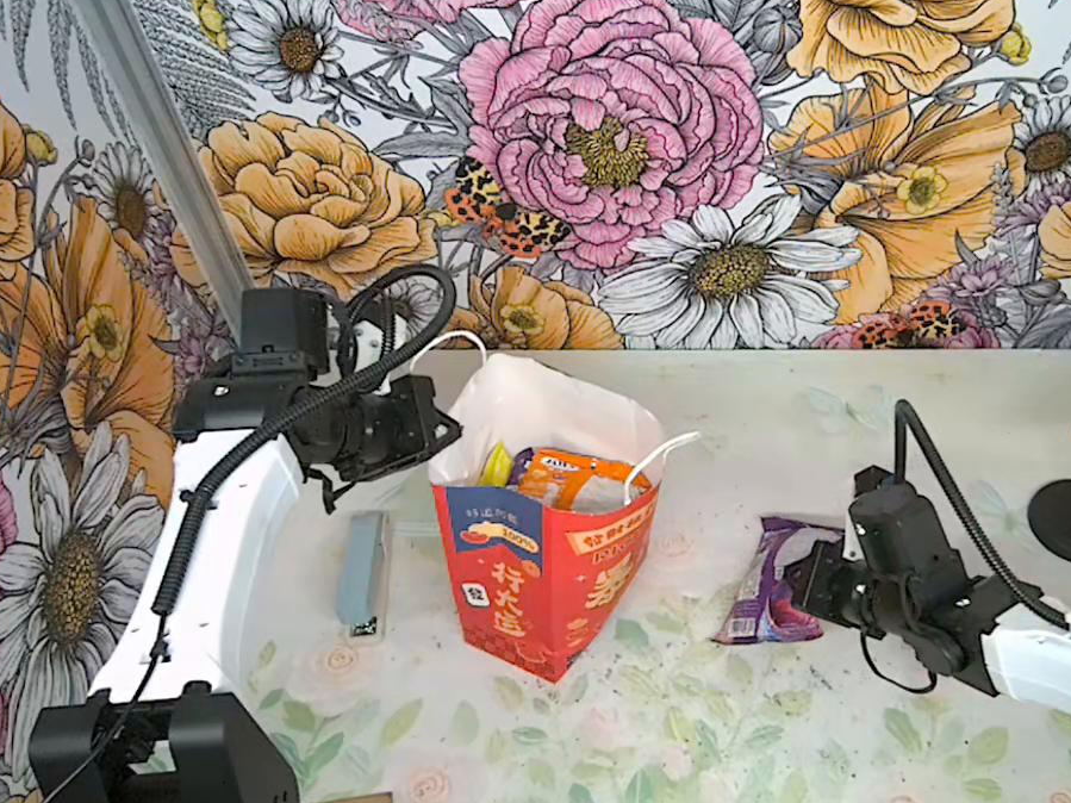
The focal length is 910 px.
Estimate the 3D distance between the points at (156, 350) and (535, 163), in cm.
47.5
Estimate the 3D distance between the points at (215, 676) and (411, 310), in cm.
83.4
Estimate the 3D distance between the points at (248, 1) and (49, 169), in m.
0.254
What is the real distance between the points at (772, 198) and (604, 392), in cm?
39.4
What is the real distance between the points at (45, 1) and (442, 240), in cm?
44.4
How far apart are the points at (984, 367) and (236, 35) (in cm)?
100.2
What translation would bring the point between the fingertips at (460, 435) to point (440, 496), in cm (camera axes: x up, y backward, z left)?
-5.2, 5.5, 0.5
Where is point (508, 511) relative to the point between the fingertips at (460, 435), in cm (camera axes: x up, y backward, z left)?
-6.7, 4.2, -5.1
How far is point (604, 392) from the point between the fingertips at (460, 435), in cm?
13.8
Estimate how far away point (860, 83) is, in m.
0.986
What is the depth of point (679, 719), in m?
0.915
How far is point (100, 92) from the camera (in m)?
0.912
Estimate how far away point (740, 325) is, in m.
1.252
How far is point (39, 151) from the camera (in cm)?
82.1
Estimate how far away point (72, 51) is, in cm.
86.4
